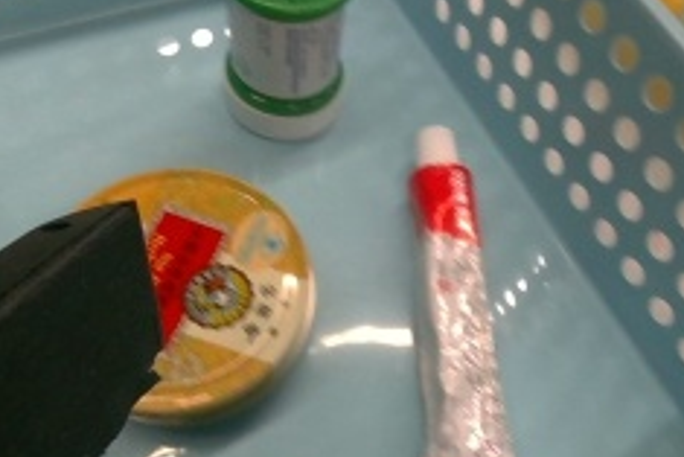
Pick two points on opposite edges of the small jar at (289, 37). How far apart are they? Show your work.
Actual span ≈ 3.2 cm
Edge pixels: (231, 37), (342, 37)
Span in pixels = 342 - 231 = 111 px
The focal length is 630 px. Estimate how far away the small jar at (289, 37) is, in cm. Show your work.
Depth = focal length * actual span / span in pixels = 630 * 3.2 / 111 = 18.2 cm
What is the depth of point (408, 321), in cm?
19.6
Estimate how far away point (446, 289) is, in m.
0.182
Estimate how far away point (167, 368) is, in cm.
15.5
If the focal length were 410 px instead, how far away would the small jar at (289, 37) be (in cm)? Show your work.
Depth = focal length * actual span / span in pixels = 410 * 3.2 / 111 = 11.8 cm
